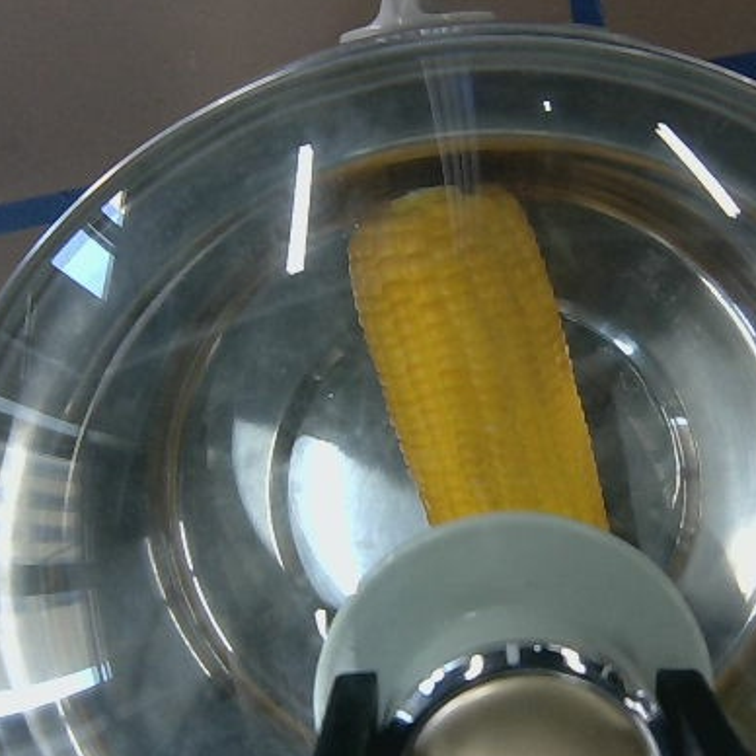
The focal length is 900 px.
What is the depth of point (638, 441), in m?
0.291
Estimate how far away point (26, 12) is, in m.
0.300
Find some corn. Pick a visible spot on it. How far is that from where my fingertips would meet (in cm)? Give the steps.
Where the fingertips would meet: pixel (517, 720), depth ≈ 16.0 cm
Corn: pixel (454, 301), depth ≈ 22.3 cm
Ahead = object depth - fingertip depth = 22.3 - 16.0 = 6.3 cm
Right of the fingertips ≈ -1.1 cm
Down from the fingertips ≈ -8.0 cm
Distance = √(ahead² + right² + down²) = √(6.3² + (-1.1)² + (-8.0)²) = 10.2 cm
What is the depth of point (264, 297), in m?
0.232
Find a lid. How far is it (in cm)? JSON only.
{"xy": [168, 480], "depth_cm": 23.6}
